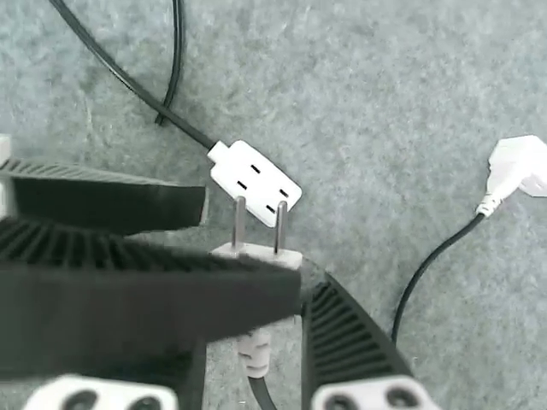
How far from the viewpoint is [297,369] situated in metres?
0.25

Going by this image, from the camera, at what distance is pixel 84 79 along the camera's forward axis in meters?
0.21

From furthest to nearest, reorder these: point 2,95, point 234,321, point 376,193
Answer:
point 376,193
point 2,95
point 234,321

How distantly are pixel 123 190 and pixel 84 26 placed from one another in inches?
5.65

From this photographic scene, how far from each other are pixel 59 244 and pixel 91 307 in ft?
0.06

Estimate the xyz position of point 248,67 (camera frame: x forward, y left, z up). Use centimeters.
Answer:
(23.3, 2.0, 8.4)

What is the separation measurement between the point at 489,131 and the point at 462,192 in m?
0.05

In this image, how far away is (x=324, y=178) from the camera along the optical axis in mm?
249

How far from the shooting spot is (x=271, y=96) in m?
0.24

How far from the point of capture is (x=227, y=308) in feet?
0.24

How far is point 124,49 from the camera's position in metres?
0.22

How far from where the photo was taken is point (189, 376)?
0.267 ft

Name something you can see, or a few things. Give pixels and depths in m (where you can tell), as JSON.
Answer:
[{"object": "white two-prong plug", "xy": [257, 253]}, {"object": "white outlet socket", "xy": [257, 178], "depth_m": 0.221}]

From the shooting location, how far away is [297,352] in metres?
0.25

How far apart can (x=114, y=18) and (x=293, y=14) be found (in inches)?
4.08

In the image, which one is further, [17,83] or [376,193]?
[376,193]

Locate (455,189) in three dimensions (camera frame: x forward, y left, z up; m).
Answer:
(0.273, -0.122, 0.011)
